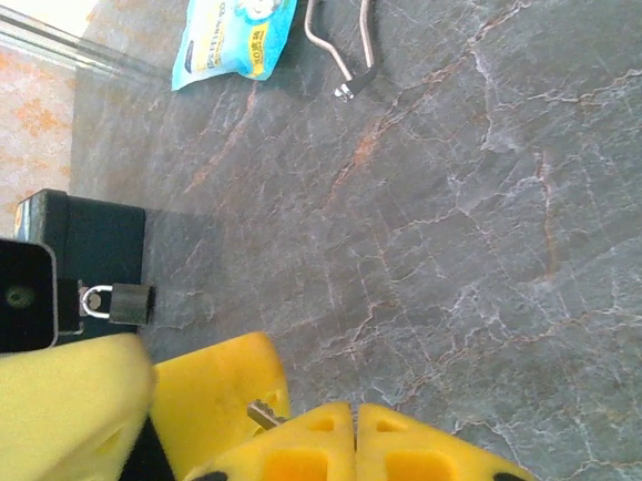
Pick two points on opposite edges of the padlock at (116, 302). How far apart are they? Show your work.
Actual span ≈ 3.0 cm
Edge pixels: (115, 322), (118, 284)
Span in the image = sqrt((118 - 115)^2 + (322 - 284)^2) = 38 px
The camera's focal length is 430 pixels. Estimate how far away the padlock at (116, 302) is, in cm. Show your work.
Distance = focal length * actual span / span in the image = 430 * 3.0 / 38 = 33.9 cm
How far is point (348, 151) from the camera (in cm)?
20.7
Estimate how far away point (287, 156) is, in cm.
24.0
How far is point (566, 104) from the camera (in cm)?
13.8
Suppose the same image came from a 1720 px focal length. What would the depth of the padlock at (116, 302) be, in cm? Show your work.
Distance = focal length * actual span / span in the image = 1720 * 3.0 / 38 = 135.8 cm
